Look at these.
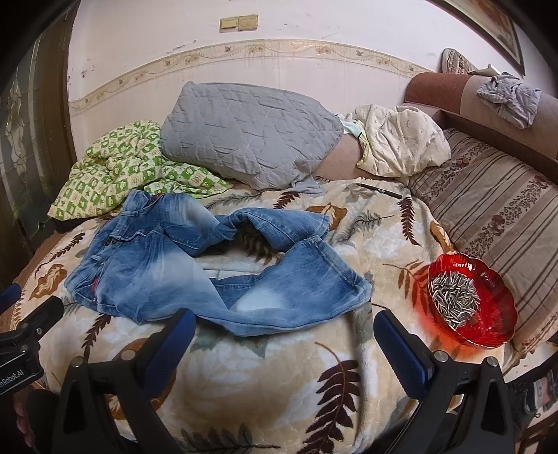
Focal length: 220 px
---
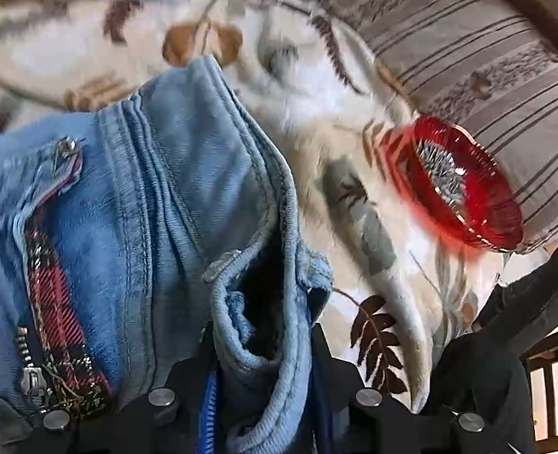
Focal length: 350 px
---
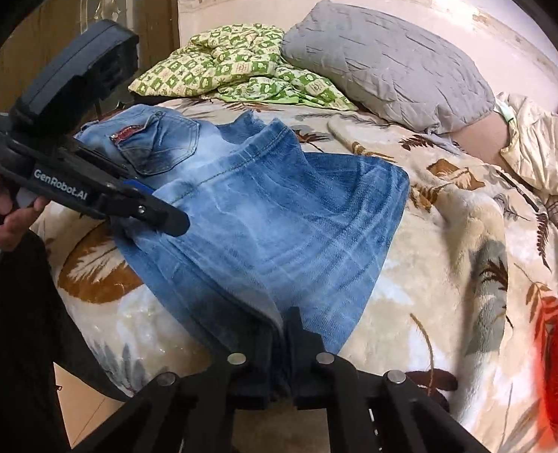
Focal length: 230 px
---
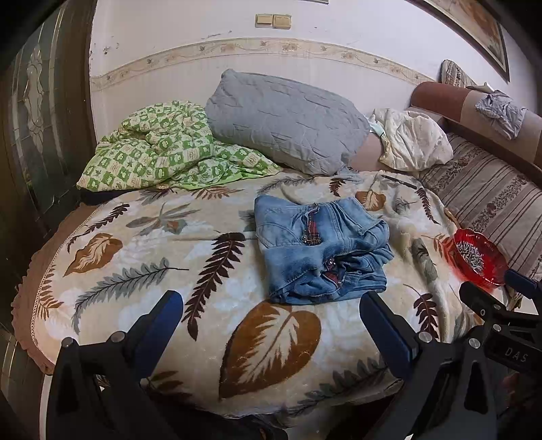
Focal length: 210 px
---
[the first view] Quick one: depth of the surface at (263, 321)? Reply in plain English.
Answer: It's 7.8 in away.
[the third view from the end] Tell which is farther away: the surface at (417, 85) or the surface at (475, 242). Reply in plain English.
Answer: The surface at (417, 85) is further away.
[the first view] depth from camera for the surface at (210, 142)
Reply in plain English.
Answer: I'd say 21.6 in.
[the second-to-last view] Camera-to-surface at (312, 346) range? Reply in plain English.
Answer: Around 3.2 in.
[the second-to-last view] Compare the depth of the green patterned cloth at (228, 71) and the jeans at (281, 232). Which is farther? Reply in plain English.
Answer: The green patterned cloth sits farther back.
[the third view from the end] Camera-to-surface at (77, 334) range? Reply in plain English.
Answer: About 4.7 in.
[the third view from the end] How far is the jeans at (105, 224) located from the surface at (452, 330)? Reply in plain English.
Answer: My estimate is 12.7 in.
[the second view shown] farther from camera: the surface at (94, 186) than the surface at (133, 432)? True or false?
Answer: True.
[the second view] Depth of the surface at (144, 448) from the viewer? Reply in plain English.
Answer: That's 2.2 in.
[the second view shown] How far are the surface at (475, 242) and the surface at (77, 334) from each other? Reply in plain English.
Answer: My estimate is 15.2 in.
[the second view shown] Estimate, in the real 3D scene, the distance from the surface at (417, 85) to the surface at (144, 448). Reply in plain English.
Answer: approx 23.4 in
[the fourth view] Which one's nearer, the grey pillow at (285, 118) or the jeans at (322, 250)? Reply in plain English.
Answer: The jeans are in front.
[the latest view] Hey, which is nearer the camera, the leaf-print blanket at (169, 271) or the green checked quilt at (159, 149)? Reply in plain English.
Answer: Should be the leaf-print blanket.
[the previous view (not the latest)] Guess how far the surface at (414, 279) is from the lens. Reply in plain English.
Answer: I'd estimate 5.9 in.
